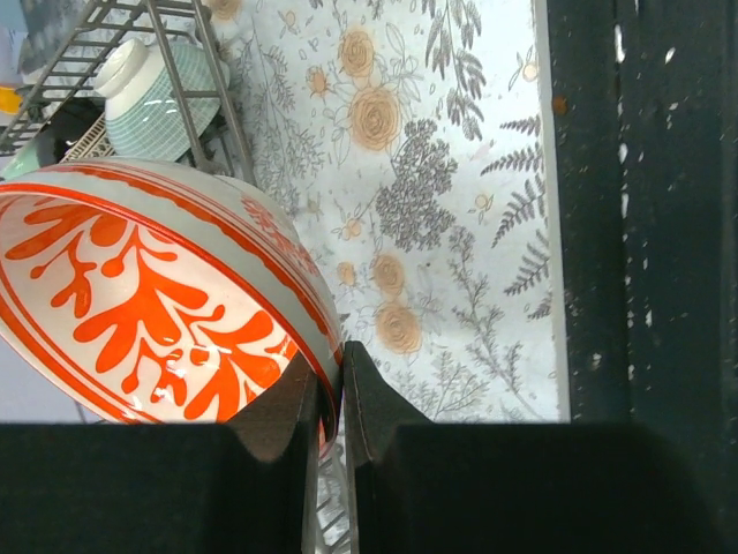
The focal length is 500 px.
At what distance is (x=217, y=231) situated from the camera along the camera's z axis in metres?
0.106

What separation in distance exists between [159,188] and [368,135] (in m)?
0.241

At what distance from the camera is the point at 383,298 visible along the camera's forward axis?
363 mm

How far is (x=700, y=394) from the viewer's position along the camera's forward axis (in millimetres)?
251

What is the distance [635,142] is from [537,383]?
147 millimetres

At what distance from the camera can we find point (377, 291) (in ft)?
1.198

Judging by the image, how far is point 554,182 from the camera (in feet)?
0.879

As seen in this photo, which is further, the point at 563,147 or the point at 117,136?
the point at 117,136

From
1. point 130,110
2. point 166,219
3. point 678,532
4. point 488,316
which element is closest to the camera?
point 678,532

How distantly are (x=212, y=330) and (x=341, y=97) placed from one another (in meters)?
0.212

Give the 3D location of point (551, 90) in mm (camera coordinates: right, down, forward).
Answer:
(92, -94, 256)

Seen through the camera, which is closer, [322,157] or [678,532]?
[678,532]

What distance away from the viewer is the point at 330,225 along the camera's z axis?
0.376 meters

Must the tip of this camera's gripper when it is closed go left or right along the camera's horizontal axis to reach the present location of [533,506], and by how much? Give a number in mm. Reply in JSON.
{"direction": "right", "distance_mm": 20}

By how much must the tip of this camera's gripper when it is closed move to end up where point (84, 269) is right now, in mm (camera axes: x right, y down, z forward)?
(-85, -23, 11)

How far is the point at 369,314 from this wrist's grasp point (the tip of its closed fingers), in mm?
229

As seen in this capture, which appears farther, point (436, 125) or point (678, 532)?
point (436, 125)

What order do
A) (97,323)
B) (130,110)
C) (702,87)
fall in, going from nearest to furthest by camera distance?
(97,323)
(702,87)
(130,110)

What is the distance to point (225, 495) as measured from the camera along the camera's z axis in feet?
0.104

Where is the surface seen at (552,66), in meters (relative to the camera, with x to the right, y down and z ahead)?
(0.092, -0.105, 0.252)

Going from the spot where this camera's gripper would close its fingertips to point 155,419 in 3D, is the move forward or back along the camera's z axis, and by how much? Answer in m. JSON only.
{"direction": "forward", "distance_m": 0.028}

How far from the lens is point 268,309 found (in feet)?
0.346

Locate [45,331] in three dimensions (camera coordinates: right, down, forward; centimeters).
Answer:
(-10.9, 1.8, 16.0)

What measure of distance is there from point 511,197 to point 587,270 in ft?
0.186

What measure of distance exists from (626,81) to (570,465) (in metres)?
0.247

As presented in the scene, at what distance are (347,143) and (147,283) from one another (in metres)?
0.204

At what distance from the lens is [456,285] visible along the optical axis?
1.057 ft
